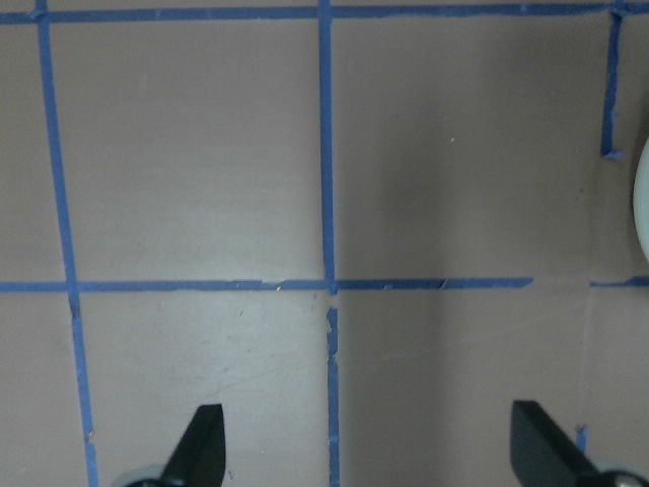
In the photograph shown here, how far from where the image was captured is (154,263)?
43.6 centimetres

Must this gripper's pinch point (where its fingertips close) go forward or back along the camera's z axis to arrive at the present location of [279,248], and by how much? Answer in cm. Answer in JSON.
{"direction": "forward", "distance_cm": 27.2}

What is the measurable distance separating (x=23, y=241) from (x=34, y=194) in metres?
0.046

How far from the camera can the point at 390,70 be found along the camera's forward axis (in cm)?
40.6

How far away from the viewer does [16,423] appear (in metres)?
0.464

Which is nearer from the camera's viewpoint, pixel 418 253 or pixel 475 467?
pixel 418 253

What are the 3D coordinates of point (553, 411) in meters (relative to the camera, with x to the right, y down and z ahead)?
(0.218, 0.160, 0.454)

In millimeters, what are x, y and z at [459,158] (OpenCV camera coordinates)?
(117, -77, 416)

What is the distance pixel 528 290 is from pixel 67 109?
44.7 cm

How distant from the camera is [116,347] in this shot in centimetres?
44.9

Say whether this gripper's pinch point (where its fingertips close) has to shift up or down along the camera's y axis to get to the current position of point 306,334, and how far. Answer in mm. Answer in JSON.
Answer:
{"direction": "down", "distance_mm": 27}

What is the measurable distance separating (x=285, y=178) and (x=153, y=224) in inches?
5.05

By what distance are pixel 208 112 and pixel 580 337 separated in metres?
0.399

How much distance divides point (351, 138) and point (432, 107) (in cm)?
7.5

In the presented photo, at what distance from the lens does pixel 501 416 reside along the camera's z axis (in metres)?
0.456

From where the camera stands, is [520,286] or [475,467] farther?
[475,467]

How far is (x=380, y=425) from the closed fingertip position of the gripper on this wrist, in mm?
324

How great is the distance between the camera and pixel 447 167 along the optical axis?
41.8 cm

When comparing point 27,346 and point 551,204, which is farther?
point 27,346

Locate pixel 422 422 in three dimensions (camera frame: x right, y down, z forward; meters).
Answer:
(0.093, 0.172, 0.458)

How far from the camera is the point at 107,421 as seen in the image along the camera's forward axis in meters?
0.462

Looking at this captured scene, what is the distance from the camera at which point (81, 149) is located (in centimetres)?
42.0

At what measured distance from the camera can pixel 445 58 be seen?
0.402 meters

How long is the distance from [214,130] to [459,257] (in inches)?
9.79

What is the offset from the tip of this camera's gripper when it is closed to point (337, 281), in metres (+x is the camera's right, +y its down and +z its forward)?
(-0.003, -0.024, 0.276)
